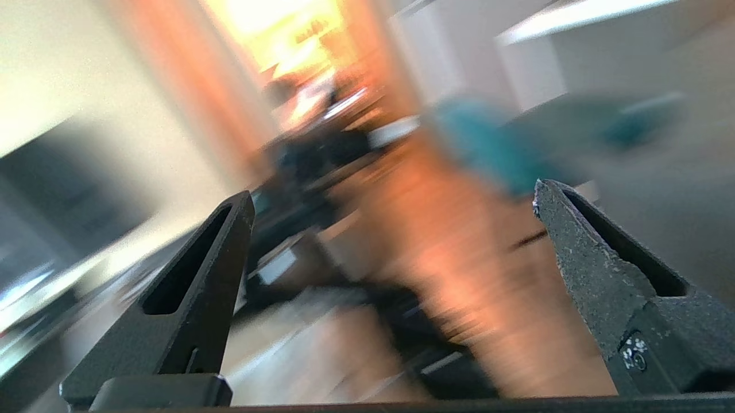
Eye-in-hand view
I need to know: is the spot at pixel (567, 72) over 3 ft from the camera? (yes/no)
Yes.
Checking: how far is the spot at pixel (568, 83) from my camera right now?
4.6 ft.
